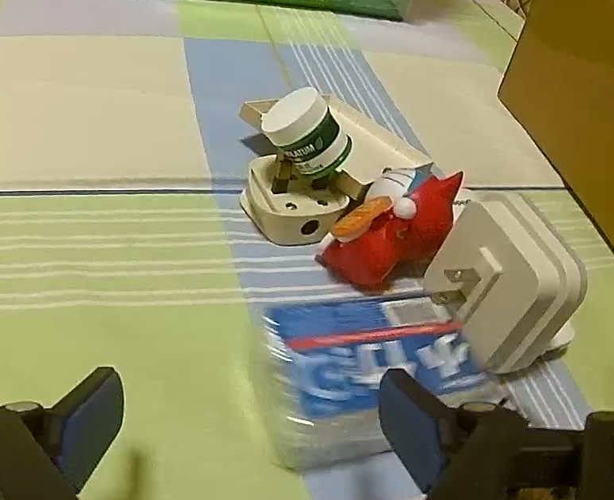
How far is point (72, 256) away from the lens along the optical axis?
0.25m

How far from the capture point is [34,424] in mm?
97

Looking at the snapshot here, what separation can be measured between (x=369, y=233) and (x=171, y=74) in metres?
0.20

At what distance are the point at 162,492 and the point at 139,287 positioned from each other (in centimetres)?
9.3

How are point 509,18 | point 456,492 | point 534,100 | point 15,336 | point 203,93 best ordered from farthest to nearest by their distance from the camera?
point 509,18, point 534,100, point 203,93, point 15,336, point 456,492

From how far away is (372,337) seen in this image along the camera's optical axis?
21.6 centimetres

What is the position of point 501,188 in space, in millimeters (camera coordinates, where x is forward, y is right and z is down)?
(377, 129, -39)

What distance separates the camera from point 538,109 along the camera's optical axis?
0.43m

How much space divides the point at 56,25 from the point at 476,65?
1.199 feet

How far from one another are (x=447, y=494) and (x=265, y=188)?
22.4 centimetres

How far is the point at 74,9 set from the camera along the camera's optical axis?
42.0 cm

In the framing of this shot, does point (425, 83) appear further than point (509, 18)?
No

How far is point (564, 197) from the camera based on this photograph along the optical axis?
39.0 centimetres

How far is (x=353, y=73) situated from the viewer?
44.0 centimetres

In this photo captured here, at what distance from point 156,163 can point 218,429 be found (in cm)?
15.8

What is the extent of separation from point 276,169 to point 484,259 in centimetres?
10.9

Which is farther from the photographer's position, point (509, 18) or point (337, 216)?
point (509, 18)

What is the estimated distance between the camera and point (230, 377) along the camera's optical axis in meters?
0.23

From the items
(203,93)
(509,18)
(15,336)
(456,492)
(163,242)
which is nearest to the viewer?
(456,492)

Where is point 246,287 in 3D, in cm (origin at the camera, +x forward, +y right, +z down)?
(26.3, -2.7, 1.6)

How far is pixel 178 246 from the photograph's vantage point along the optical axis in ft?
0.89

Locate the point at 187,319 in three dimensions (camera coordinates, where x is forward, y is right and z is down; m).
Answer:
(0.242, -0.049, 0.029)
